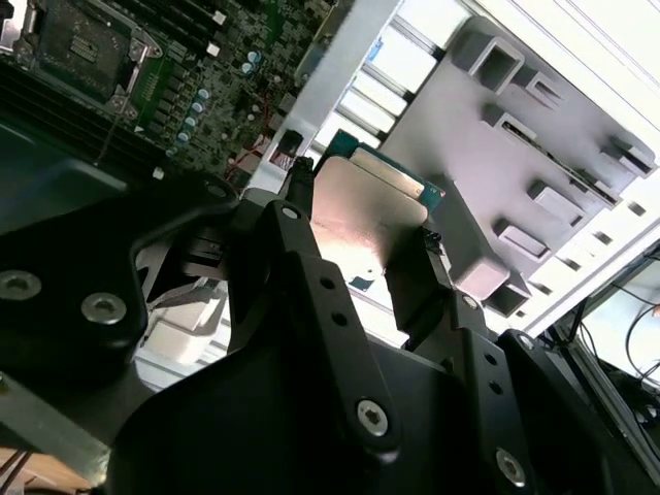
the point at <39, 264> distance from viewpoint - 2.6 in.
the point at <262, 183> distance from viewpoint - 8.1 in.
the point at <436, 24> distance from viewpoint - 12.5 in.
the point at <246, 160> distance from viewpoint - 12.8 in.
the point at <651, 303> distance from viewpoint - 53.6 in.
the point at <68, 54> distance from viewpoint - 12.2 in.
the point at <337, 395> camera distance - 2.4 in.
